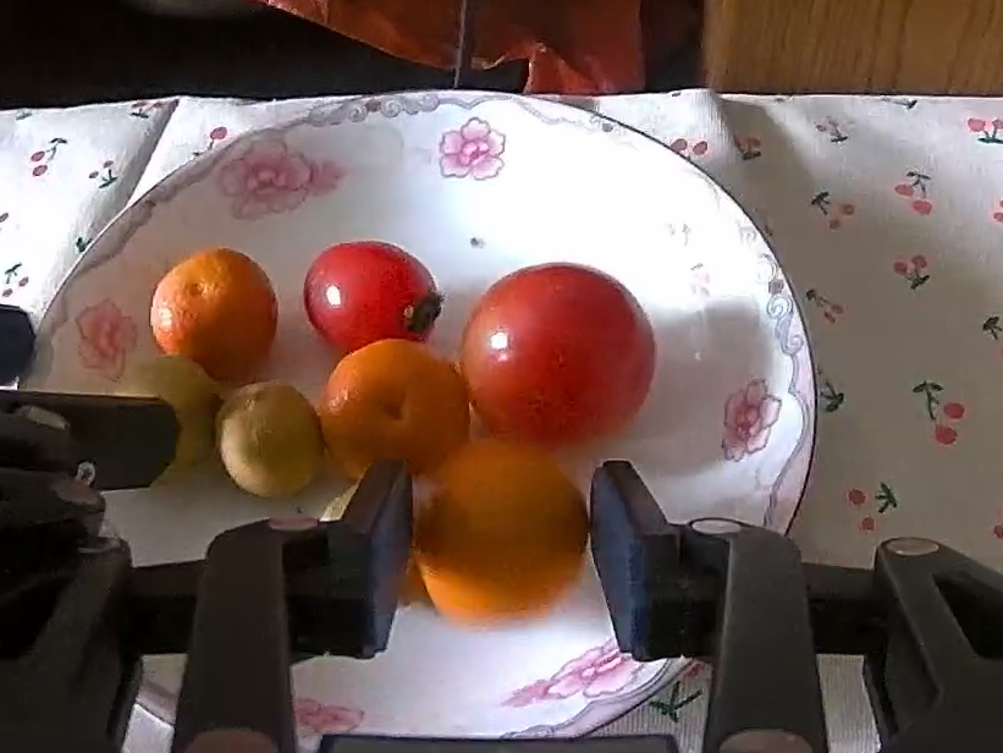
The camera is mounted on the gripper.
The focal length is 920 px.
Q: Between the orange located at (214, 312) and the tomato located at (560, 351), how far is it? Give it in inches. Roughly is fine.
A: 3 inches
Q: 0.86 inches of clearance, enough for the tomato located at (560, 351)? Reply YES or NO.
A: NO
